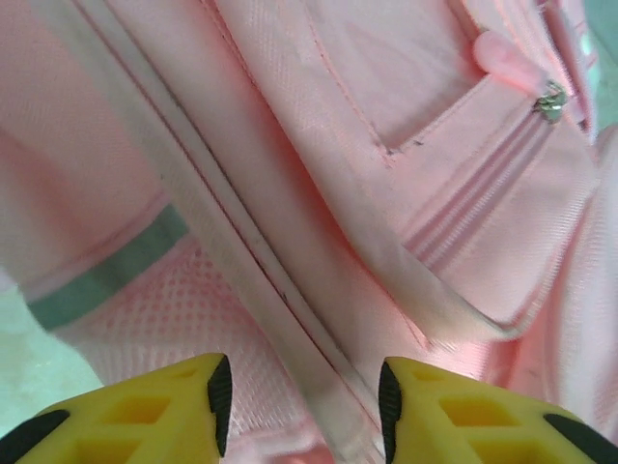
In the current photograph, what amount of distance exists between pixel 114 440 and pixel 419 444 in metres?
0.051

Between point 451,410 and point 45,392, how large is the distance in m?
0.180

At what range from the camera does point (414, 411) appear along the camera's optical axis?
68 mm

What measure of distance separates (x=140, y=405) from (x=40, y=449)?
0.019 meters

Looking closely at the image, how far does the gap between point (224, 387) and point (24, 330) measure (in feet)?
0.433

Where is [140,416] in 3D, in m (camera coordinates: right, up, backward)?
(-0.031, -0.035, -0.073)

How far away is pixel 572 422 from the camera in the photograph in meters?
0.061

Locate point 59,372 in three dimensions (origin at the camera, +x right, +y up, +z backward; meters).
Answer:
(-0.113, -0.064, -0.174)

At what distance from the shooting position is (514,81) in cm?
13.7

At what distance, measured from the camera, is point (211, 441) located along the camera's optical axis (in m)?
0.079

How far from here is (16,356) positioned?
0.165 meters

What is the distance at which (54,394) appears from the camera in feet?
0.566

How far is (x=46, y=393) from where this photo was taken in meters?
0.171

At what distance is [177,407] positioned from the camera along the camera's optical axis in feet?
0.217

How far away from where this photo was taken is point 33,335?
0.556ft

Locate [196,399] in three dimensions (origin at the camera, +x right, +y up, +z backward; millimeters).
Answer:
(-20, -30, -70)
